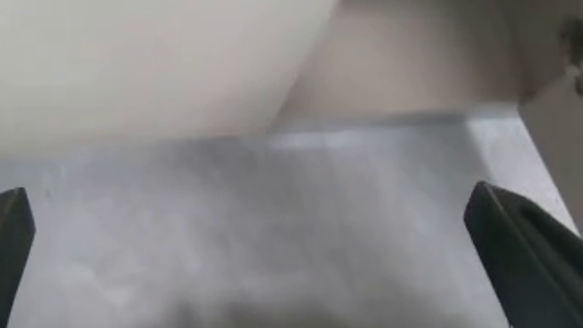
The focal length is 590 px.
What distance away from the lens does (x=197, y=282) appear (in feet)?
2.657

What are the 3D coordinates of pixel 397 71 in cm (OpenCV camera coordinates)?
(14.6, -12.9, 87.7)

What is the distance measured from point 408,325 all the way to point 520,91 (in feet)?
1.240

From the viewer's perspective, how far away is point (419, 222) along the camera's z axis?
0.944 metres

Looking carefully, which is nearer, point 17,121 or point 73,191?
point 17,121

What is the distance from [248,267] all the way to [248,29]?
0.397m

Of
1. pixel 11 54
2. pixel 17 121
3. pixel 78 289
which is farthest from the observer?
pixel 78 289

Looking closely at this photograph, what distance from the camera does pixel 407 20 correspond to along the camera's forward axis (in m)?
0.909

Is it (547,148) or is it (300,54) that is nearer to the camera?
(300,54)

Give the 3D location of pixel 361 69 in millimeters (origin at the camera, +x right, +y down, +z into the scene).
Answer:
(94, -130, 861)

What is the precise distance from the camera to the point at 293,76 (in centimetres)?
66.0

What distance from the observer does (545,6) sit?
881mm

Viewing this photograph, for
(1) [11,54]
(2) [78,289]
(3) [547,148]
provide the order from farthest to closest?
(3) [547,148]
(2) [78,289]
(1) [11,54]

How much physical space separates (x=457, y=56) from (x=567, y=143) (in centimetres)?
19.3

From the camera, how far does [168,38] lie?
533 millimetres

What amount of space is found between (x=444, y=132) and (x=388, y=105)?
20.8 centimetres

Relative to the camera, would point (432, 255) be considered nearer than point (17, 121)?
No

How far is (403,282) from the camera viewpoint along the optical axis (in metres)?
0.898

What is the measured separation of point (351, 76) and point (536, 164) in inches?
15.75

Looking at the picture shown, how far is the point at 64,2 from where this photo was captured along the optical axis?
454 mm

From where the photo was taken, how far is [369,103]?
2.758ft

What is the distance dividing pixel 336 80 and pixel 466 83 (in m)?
0.198

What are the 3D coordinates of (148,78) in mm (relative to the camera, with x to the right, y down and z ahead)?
(-145, -86, 591)
